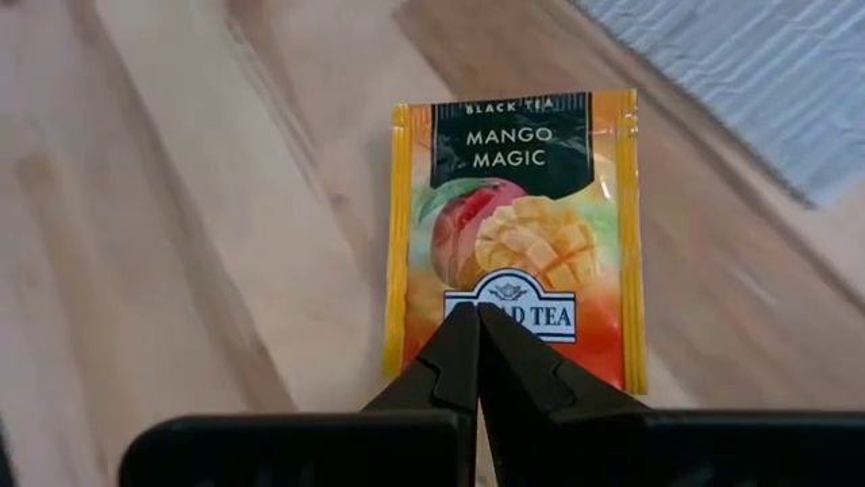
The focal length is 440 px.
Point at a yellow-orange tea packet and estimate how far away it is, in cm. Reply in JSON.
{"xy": [515, 227], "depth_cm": 10.3}
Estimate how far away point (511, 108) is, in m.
0.109
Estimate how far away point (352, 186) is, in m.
0.119
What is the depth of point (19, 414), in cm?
13.0
